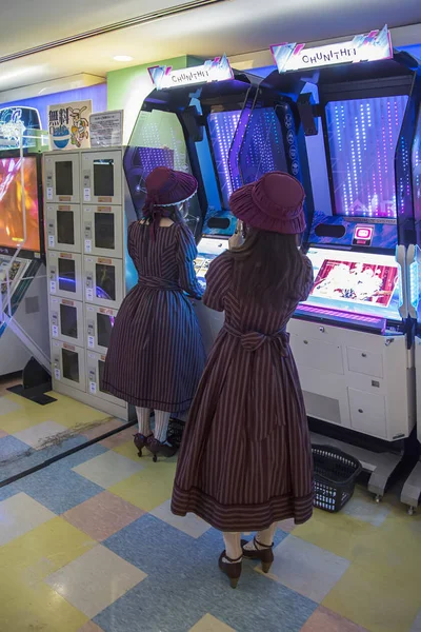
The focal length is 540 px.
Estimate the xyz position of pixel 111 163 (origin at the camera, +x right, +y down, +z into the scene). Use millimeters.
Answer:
(-689, -1053, 3750)

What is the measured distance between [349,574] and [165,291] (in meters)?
1.84

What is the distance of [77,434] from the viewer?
12.5 feet

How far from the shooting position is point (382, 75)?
9.23ft

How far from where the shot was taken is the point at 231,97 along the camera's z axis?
139 inches

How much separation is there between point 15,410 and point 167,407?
155 cm

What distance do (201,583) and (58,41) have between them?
4351 millimetres

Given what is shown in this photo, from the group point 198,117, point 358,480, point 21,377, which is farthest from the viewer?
point 21,377

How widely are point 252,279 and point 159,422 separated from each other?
1.69m

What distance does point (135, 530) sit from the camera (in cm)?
276

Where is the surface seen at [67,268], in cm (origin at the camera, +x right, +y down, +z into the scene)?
(-113, -38, 427)

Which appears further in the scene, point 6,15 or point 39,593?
point 6,15

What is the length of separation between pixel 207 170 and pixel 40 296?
1906 millimetres

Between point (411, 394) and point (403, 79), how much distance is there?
1.64 meters

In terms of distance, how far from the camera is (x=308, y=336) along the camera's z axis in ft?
10.0

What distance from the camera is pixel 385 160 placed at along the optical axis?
3.02 m

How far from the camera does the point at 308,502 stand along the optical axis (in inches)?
91.5

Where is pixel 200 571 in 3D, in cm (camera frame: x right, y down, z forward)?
(-5, 116, 247)

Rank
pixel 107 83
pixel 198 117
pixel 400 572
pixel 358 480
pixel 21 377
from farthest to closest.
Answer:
pixel 107 83
pixel 21 377
pixel 198 117
pixel 358 480
pixel 400 572

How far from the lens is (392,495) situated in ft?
10.1

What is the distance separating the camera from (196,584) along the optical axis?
94.0 inches

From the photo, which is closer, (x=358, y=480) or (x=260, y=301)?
(x=260, y=301)

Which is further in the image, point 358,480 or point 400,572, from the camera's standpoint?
point 358,480
